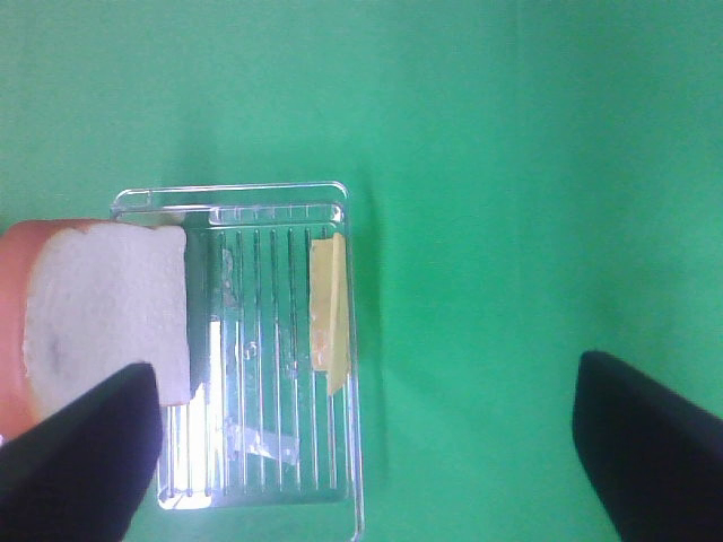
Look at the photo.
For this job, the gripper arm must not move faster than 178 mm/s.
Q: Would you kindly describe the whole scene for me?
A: A clear, rectangular tray rests on a plain green surface. A white, bread-like piece with a reddish-brown edge overlaps its left side, and a thin, pale yellow piece lies inside near the right side. Dark gripper fingers show at the lower left and lower right of the view.
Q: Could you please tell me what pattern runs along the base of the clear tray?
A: Parallel straight ridges
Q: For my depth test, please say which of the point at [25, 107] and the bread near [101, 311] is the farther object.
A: Seen from the camera, of the point at [25, 107] and the bread near [101, 311] the further one is the point at [25, 107].
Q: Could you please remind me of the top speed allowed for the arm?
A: The arm may move at no more than 178 mm/s.
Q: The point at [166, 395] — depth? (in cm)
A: The point at [166, 395] sits 31.2 centimetres from the camera.
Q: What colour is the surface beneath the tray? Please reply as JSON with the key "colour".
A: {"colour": "green"}
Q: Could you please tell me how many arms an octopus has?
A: An octopus has eight arms.
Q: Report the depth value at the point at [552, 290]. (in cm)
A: The range from the camera to the point at [552, 290] is 35.8 centimetres.
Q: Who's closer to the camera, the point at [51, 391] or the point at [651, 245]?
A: In the comparison between the point at [51, 391] and the point at [651, 245], the closer to the camera is the point at [51, 391].
